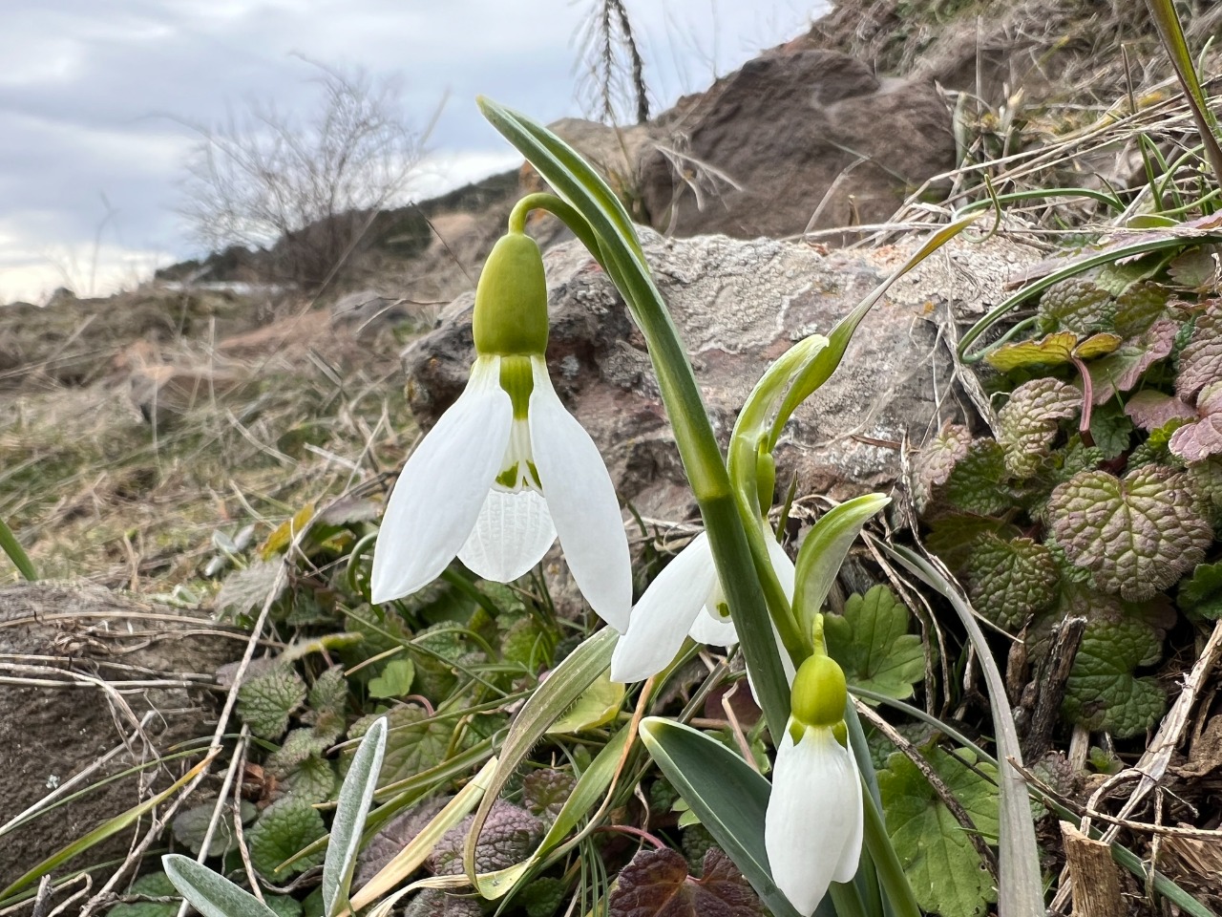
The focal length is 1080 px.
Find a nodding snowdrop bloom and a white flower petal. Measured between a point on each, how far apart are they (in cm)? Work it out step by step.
Nodding snowdrop bloom: pixel (507, 463), depth ≈ 10.0 cm
White flower petal: pixel (581, 504), depth ≈ 9.1 cm
Gap in the image plane ≈ 0.8 cm
Depth gap = 10.0 - 9.1 = 0.9 cm
Straight-line distance = √(gap in the image plane² + depth gap²) = √(0.8² + 0.9²) = 1.2 cm
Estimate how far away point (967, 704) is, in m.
0.149
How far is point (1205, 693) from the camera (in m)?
0.135
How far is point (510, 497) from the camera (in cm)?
10.4
